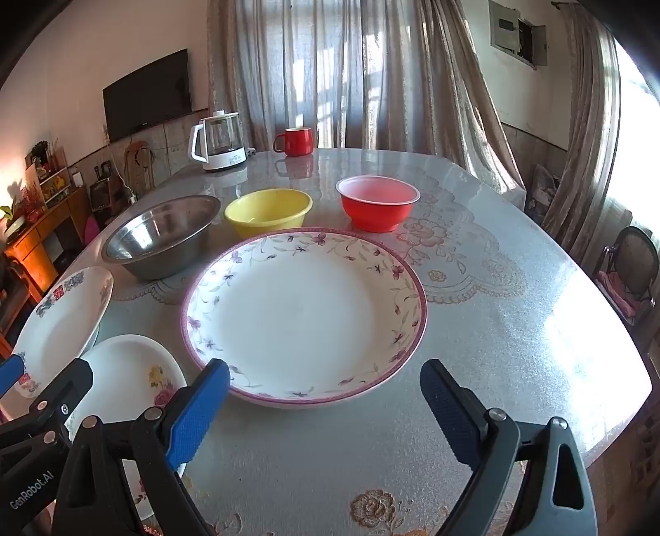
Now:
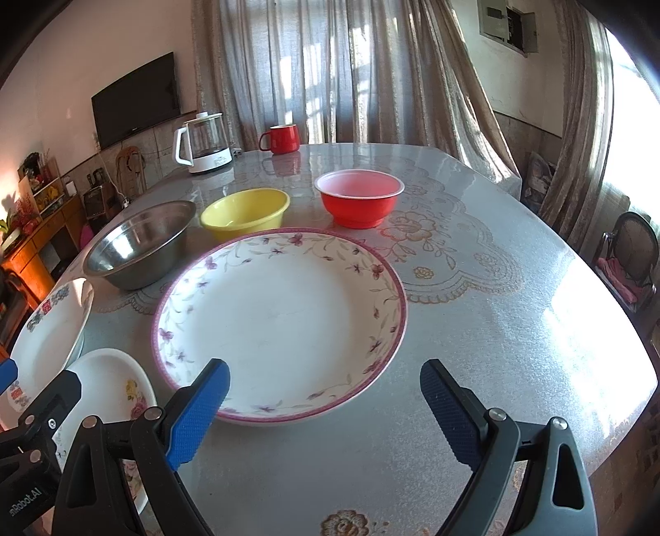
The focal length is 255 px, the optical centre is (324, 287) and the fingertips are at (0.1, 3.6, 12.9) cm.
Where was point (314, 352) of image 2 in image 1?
[341, 343]
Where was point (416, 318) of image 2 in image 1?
[432, 315]
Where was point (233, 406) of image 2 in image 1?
[266, 391]
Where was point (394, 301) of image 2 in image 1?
[414, 299]
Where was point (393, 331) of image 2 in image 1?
[414, 325]
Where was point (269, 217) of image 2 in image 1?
[293, 216]
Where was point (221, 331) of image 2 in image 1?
[248, 321]
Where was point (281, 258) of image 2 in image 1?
[305, 256]
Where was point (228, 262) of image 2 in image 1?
[253, 257]
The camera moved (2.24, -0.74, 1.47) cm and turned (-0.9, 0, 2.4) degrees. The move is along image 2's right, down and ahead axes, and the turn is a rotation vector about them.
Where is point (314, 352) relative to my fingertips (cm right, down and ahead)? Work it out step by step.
Same point in image 1: (341, 343)
Lens distortion: small
Without the rotation = (341, 343) rotated by (0.9, 0, -2.4) degrees = (343, 338)
Shift in x = 343 - 314 = 29 px
Pixels from centre = 343 - 324 = 19 px
Depth = (focal length * move right - pixels from centre * move ahead) / shift = (255 * 2.24 - 19 * 1.47) / 29 = (571.2 - 27.93) / 29 = 543.27 / 29 = 18.7 cm
Right of the camera = (x - centre x) * depth / focal length = (314 - 324) * 18.7 / 255 = -0.7 cm
Down from the camera = (y - centre y) * depth / focal length = (352 - 287) * 18.7 / 255 = 4.8 cm
Offset = (right, down, depth) - fingertips = (-0.7, 4.8, 18.7) - (0.1, 3.6, 12.9) = (-0.8, 1.2, 5.8) cm
Between the fingers? no
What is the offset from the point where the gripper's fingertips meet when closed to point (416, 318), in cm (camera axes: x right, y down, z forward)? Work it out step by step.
Same point in image 1: (432, 315)
Lens distortion: too large to triangulate
Depth: about 20.7 cm
Right of the camera: about 7.9 cm
Down from the camera: about 2.6 cm
Offset = (right, down, depth) - fingertips = (7.9, 2.6, 20.7) - (0.1, 3.6, 12.9) = (7.8, -1.0, 7.8) cm
Between the fingers? no
